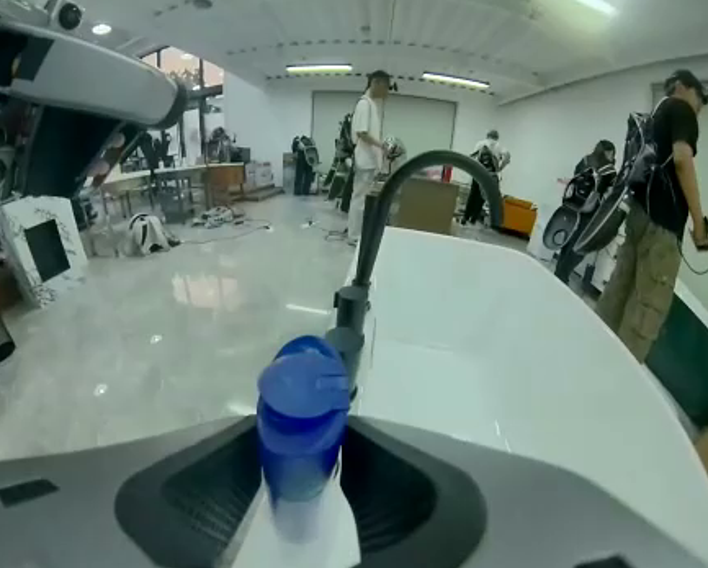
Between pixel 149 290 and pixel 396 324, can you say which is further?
pixel 149 290

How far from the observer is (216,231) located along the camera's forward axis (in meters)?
2.73

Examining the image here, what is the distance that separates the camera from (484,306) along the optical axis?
100.5cm

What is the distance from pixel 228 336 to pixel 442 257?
1.13 m

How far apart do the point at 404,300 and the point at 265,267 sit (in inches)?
55.18

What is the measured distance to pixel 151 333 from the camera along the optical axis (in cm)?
108.7

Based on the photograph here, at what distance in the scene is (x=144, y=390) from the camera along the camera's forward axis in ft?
2.55

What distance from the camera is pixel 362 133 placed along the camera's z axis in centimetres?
199.5

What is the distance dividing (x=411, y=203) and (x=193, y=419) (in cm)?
214.2

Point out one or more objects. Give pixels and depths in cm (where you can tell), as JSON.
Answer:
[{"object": "black faucet", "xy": [370, 233], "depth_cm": 39.2}, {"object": "bottle", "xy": [300, 426]}]

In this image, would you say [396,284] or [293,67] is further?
[293,67]

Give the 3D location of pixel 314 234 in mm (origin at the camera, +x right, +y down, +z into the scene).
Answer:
(-467, -603, 2965)

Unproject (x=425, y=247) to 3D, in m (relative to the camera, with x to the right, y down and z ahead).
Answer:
(0.293, -0.145, 1.011)

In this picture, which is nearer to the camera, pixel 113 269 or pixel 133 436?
pixel 133 436

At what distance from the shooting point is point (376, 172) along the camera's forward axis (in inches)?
88.46

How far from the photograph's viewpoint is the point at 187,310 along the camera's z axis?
1337 millimetres

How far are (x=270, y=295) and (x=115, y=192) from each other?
88.49 inches

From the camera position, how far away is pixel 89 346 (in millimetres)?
861
